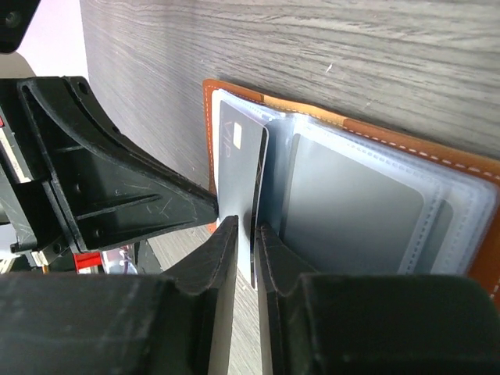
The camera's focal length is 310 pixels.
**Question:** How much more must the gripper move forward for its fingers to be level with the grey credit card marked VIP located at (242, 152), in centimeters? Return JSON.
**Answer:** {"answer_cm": 2.3}

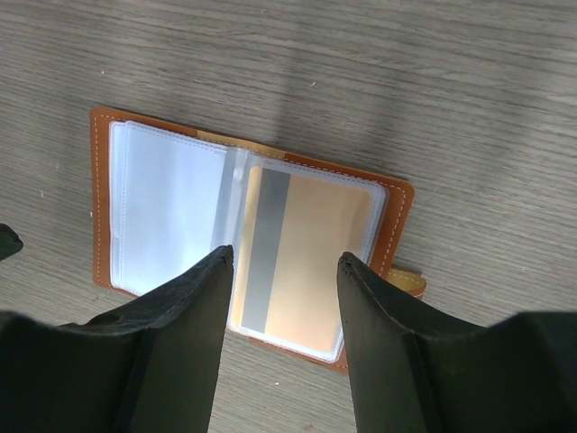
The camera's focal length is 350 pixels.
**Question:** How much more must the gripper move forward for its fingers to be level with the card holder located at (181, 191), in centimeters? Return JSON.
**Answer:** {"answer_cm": 3.5}

